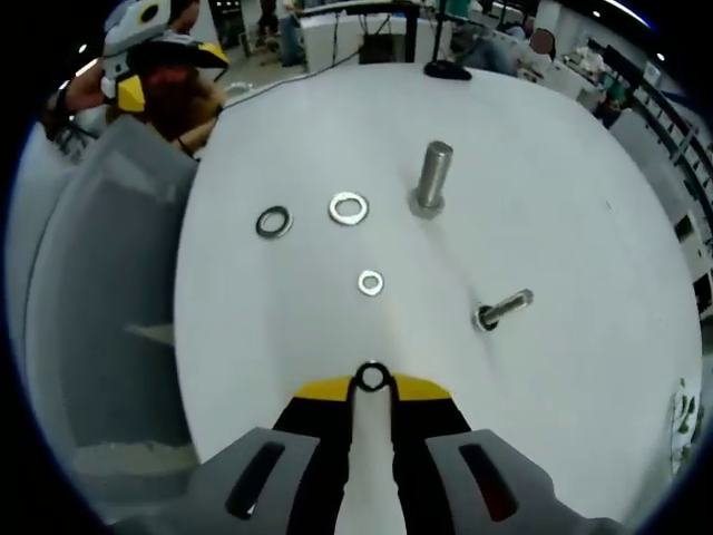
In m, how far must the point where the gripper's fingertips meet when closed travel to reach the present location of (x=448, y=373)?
0.06

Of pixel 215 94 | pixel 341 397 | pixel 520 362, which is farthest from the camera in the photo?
pixel 215 94

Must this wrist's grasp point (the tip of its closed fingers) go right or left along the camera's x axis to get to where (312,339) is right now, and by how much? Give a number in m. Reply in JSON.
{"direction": "left", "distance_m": 0.040}

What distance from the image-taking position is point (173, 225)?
229 millimetres

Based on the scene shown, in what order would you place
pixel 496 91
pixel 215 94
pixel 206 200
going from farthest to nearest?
pixel 215 94
pixel 496 91
pixel 206 200

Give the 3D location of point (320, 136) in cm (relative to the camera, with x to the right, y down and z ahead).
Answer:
(-5.2, -16.3, 24.8)

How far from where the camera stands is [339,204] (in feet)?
0.67

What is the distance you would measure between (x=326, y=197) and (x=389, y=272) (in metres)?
0.09

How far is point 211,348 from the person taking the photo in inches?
6.07

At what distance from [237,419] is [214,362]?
4.8 cm

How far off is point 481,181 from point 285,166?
0.21 meters

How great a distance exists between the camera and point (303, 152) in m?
0.24

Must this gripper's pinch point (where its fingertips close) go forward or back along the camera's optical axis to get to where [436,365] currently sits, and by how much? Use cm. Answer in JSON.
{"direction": "forward", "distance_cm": 2.1}

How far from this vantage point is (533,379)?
135 millimetres

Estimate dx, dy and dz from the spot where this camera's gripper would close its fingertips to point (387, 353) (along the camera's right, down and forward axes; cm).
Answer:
(1.1, -0.7, 2.6)

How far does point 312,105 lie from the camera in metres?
0.29

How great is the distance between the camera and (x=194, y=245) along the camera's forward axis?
19.4 cm

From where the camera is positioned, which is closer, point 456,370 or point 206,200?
point 456,370

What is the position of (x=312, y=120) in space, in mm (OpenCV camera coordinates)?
(-69, -203, 266)

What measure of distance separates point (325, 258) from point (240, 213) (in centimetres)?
10.6

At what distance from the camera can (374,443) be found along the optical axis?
12.7cm

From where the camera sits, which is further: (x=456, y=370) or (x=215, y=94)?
(x=215, y=94)

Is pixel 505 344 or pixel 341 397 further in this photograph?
pixel 505 344

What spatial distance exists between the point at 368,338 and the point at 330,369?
0.03 metres

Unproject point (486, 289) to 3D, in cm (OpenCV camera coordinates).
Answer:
(9.5, 1.3, 16.6)

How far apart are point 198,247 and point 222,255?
36 millimetres

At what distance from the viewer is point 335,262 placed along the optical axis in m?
0.18
